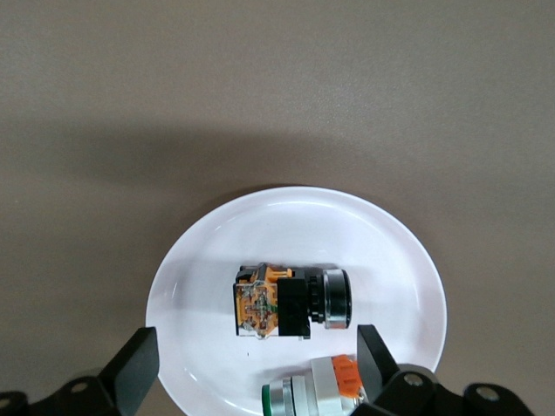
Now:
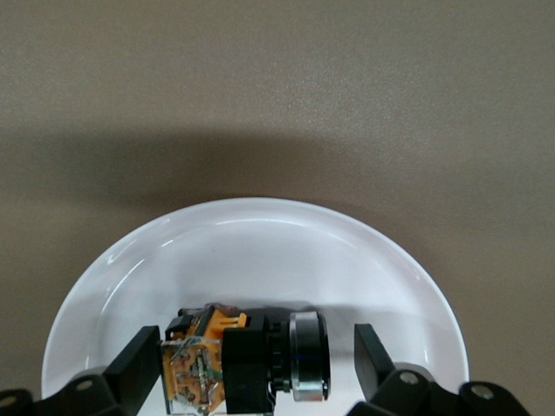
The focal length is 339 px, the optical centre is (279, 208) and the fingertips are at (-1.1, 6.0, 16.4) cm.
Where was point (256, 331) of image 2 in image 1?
[301, 279]
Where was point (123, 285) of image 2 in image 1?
[201, 249]
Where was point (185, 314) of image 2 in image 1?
[245, 269]
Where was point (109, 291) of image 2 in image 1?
[191, 254]
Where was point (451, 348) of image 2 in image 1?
[435, 300]
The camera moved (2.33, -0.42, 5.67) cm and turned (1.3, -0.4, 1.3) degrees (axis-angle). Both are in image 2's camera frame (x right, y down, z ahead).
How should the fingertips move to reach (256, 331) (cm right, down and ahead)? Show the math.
Same point in image 1: (301, 279)
Lens distortion: small
Corrected for the turn = (301, 279) rotated by (-1.3, 0.4, -1.3) degrees = (305, 287)
Parallax in x = 305 − 256 = 49 px
Pixels from centre = 305 − 279 = 26 px
Depth = (focal length × move right − pixels from centre × move ahead) ÷ parallax = (339 × 2.33 − 26 × 5.67) ÷ 49 = (789.87 − 147.42) ÷ 49 = 642.45 ÷ 49 = 13.1 cm
Right of the camera = (x − centre x) × depth ÷ focal length = (256 − 279) × 13.1 ÷ 339 = -0.9 cm
Down from the camera = (y − centre y) × depth ÷ focal length = (331 − 208) × 13.1 ÷ 339 = 4.8 cm
Offset = (right, down, depth) − fingertips = (-0.9, 4.8, 13.1) − (-1.1, 6.0, 16.4) = (0.2, -1.2, -3.3) cm
Between the fingers? maybe
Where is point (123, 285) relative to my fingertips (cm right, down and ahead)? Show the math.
Same point in image 1: (201, 249)
Lens distortion: small
Corrected for the turn = (201, 249) rotated by (-1.3, 0.4, -1.3) degrees = (204, 258)
Parallax in x = 204 − 123 = 81 px
Pixels from centre = 204 − 279 = -75 px
Depth = (focal length × move right − pixels from centre × move ahead) ÷ parallax = (339 × 2.33 − (-75) × 5.67) ÷ 81 = (789.87 − (-425.25)) ÷ 81 = 1215.12 ÷ 81 = 15.0 cm
Right of the camera = (x − centre x) × depth ÷ focal length = (123 − 279) × 15.0 ÷ 339 = -6.9 cm
Down from the camera = (y − centre y) × depth ÷ focal length = (285 − 208) × 15.0 ÷ 339 = 3.4 cm
Offset = (right, down, depth) − fingertips = (-6.9, 3.4, 15.0) − (-1.1, 6.0, 16.4) = (-5.8, -2.6, -1.4) cm
Between the fingers? no
